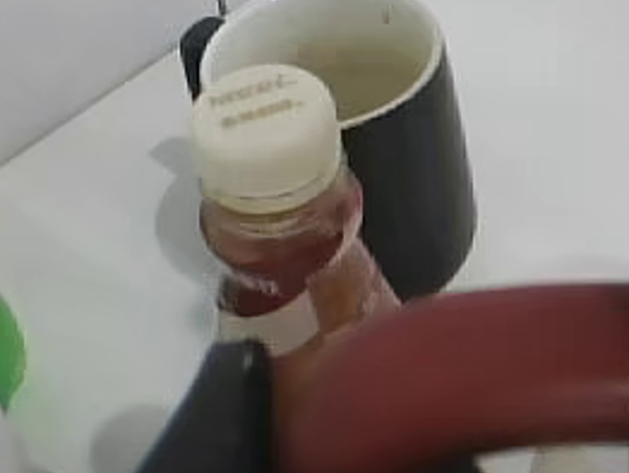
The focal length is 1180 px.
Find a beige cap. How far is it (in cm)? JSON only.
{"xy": [270, 138], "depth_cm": 24.6}
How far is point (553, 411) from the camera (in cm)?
8.0
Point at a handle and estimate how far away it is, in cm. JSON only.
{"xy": [471, 361], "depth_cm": 8.3}
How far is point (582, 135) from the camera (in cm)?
45.8
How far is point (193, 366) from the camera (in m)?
0.401
